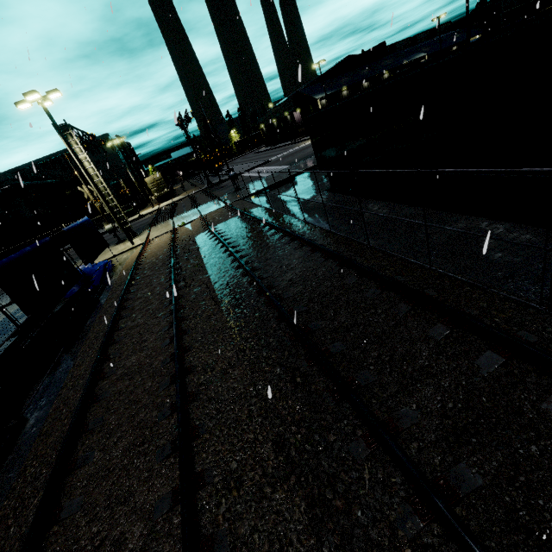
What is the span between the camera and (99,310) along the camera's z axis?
11211 millimetres

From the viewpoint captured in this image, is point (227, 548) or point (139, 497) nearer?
point (227, 548)

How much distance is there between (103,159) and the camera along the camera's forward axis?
62875mm

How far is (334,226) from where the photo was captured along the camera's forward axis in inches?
391

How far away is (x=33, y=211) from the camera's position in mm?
37562

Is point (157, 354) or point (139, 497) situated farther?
point (157, 354)

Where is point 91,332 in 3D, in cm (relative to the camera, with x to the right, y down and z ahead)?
(-622, 191, 933)

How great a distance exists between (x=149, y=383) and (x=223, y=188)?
30.6m

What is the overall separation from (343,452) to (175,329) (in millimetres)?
4827

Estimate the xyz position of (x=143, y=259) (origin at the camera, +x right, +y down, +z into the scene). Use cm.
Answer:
(-736, -94, 1534)

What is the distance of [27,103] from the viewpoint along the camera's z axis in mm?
16047

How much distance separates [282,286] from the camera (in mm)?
7188

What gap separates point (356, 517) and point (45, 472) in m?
5.15

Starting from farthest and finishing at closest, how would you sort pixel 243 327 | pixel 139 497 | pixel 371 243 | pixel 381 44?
pixel 381 44 → pixel 371 243 → pixel 243 327 → pixel 139 497

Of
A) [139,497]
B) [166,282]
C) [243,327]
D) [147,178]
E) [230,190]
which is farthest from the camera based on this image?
[147,178]

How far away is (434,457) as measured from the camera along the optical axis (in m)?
2.93

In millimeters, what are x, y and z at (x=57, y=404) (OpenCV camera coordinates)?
(-5066, 2987, 6395)

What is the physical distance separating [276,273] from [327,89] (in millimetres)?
54366

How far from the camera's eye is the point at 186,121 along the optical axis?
114 feet

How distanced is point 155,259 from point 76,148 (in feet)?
41.6

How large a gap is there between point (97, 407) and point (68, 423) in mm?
565

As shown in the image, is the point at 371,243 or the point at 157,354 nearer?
the point at 157,354

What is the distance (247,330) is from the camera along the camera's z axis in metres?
6.21
